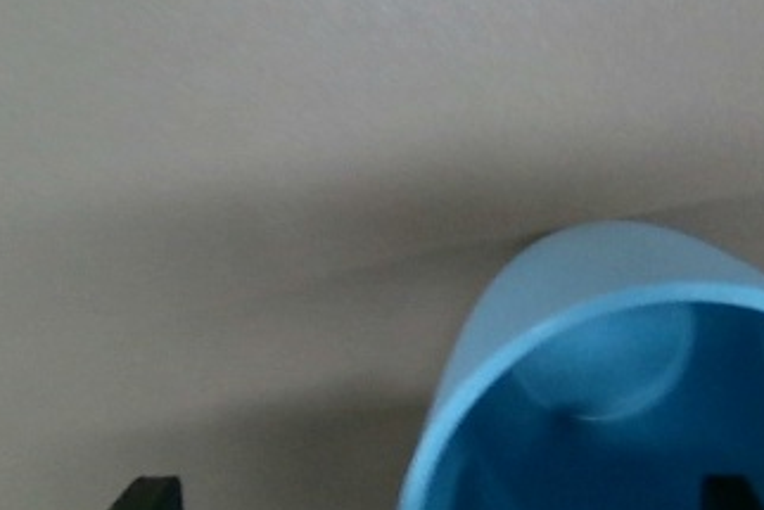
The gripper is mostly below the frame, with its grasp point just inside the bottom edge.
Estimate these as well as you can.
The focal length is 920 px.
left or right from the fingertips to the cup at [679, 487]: right
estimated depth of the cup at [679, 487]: 0.213 m
